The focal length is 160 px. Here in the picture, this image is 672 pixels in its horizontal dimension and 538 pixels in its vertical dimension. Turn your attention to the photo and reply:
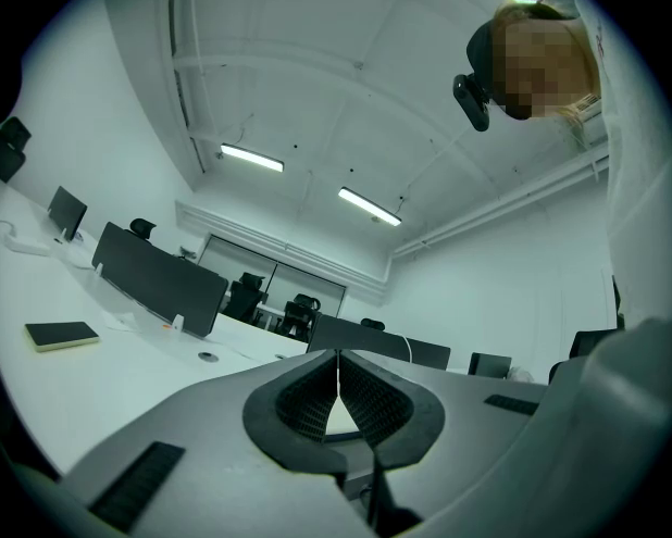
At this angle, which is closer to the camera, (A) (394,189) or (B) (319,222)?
(A) (394,189)

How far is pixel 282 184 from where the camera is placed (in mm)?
3227

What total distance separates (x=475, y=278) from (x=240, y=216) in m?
4.487

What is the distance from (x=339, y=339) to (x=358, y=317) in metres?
3.269

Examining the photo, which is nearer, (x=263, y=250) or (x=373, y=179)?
(x=373, y=179)

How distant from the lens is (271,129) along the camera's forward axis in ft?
7.095

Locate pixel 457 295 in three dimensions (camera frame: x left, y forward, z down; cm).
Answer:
(-189.8, 221.7, 40.5)

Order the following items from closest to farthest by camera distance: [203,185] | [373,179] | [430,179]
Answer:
[430,179]
[373,179]
[203,185]

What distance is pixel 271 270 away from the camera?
352.1 centimetres

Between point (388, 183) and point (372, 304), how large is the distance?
2.708 metres

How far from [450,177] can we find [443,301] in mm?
1983

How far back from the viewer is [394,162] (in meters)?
2.214

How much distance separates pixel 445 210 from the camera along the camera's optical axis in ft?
8.554

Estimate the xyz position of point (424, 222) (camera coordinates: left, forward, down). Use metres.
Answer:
(-1.808, 3.065, -0.963)

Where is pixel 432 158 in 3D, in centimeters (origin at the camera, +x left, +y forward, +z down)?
(-130.6, 181.0, -152.0)

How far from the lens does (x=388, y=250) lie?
4197mm

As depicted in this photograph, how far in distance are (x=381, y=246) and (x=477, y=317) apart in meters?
2.785

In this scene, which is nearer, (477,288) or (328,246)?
(477,288)

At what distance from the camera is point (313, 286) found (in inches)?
146.81

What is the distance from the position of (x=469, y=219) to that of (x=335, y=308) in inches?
124.83

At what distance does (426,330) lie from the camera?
2.465 meters

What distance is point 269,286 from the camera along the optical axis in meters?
3.429

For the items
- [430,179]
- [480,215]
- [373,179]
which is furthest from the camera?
[373,179]
